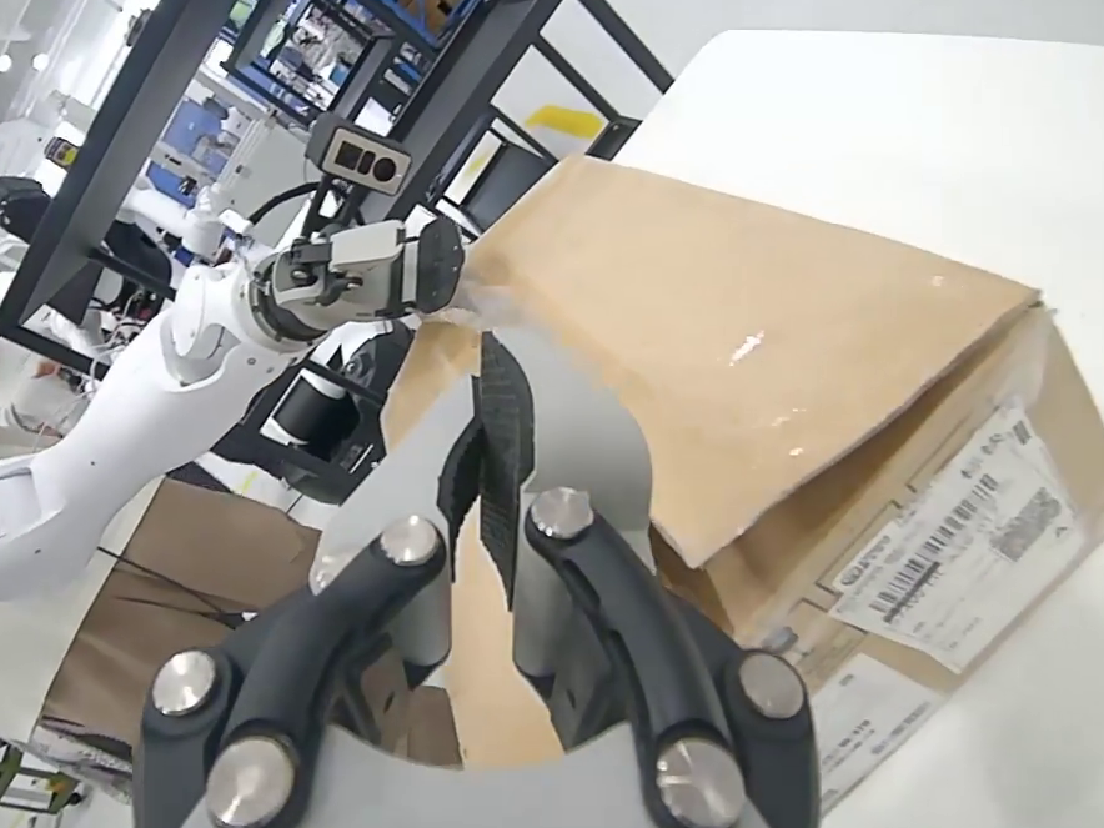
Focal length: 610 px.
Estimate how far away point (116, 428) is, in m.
0.51
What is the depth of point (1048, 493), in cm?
19.8
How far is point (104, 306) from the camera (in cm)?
159.7
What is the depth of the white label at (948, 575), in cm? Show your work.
Actual size ≈ 8.0 cm
Edge pixels: (888, 637), (1054, 467)
Size in pixels = √((1054 - 888)² + (637 - 467)²) = 238 px
Depth = focal length × actual size / size in pixels = 610 × 8.0 / 238 = 20.5 cm
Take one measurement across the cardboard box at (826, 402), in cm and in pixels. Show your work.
Actual size ≈ 24.7 cm
Edge pixels: (666, 178), (998, 642)
Size in pixels = √((998 - 666)² + (642 - 178)²) = 571 px
